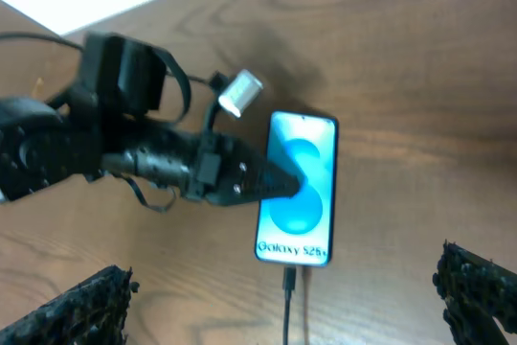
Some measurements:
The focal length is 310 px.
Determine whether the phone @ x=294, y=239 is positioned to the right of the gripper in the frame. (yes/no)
yes
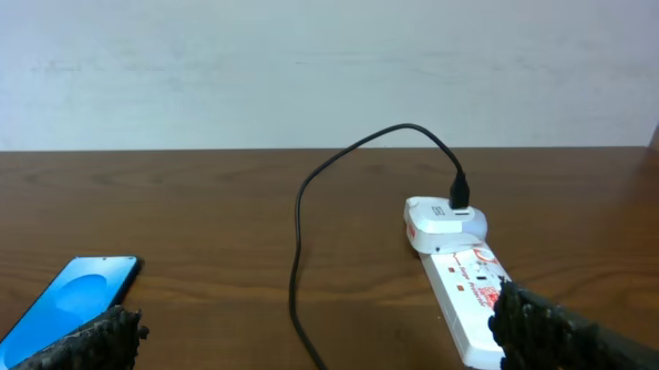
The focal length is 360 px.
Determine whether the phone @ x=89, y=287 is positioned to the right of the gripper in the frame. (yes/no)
no
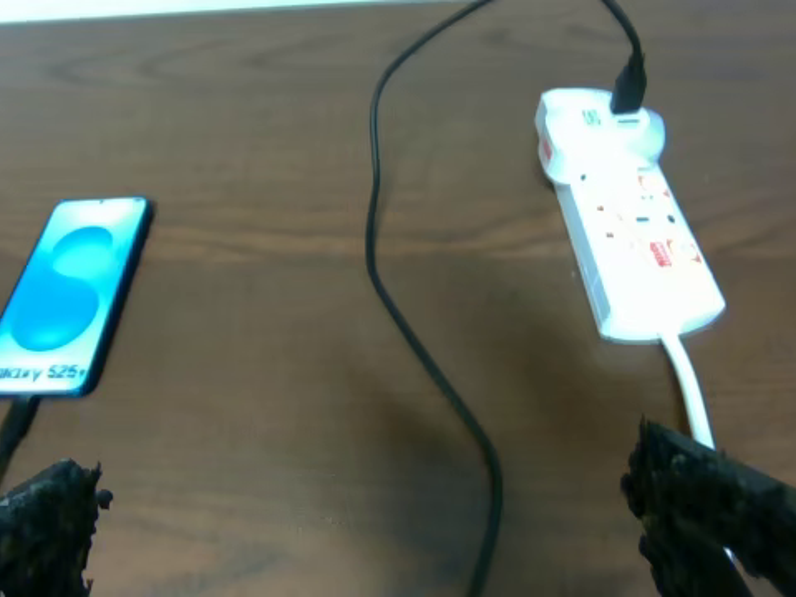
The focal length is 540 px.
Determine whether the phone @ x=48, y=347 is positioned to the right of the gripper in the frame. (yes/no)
no
